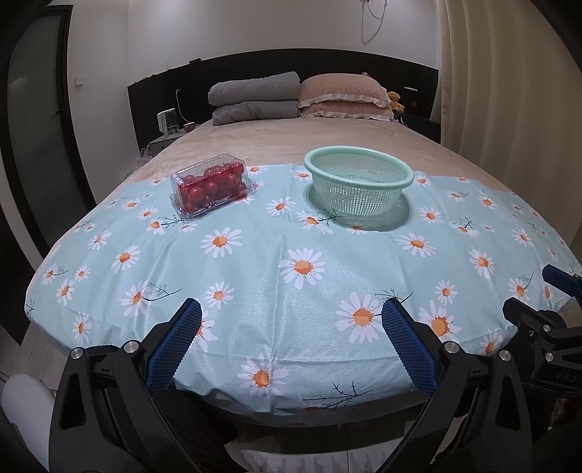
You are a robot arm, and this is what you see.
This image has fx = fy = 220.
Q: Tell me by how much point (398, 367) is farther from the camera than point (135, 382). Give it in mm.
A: roughly 146 mm
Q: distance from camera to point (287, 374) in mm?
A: roughly 202 mm
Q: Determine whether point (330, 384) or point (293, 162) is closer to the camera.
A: point (330, 384)
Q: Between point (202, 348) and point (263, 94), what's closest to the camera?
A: point (202, 348)
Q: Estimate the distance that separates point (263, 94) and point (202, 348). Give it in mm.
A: roughly 1508 mm
